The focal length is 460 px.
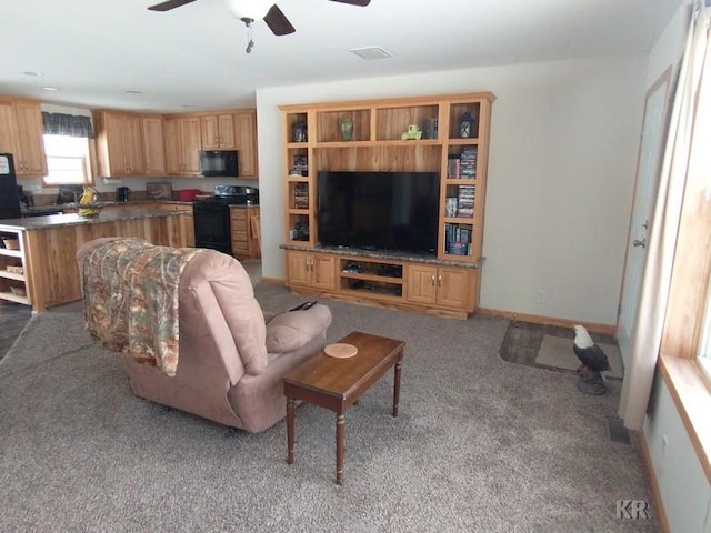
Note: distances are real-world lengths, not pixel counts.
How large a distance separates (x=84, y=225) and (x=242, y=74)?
93.6 inches

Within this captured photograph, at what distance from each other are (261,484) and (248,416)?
332mm

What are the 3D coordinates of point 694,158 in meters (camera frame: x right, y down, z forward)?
(1.49, -0.47, 2.00)

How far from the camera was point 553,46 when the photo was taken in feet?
11.6

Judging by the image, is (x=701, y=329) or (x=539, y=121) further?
(x=539, y=121)

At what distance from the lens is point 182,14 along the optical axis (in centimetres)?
291

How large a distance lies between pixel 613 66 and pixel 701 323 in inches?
106

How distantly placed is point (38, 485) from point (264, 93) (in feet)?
14.8

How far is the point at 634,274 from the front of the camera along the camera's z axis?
3.43 metres

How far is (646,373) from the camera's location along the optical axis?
2.21 m

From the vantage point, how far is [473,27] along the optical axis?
3096 millimetres

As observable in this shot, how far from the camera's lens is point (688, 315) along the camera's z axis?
7.00 ft

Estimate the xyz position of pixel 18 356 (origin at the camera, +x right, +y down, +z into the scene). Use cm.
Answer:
(-259, 70, 351)

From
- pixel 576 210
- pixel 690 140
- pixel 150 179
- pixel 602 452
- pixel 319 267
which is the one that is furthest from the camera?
pixel 150 179

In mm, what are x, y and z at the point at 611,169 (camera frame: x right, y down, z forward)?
(2227, -845, 3977)

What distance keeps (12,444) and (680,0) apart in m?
4.39

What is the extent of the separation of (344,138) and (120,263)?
10.6ft

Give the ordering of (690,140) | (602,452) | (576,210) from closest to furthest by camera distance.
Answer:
(690,140)
(602,452)
(576,210)

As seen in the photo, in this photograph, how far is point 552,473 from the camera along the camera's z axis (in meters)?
2.20

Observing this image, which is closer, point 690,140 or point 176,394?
point 690,140

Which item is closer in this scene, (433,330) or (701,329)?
(701,329)

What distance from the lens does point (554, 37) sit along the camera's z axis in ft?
10.9

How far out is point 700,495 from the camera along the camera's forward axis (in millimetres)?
1521
